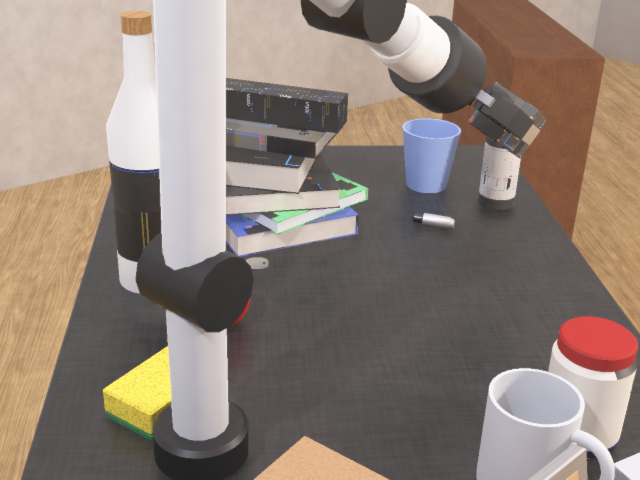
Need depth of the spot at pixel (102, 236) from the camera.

Roughly 1089 mm.

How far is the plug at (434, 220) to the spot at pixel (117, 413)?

Roughly 519 mm.

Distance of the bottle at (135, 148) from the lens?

About 890 mm from the camera.

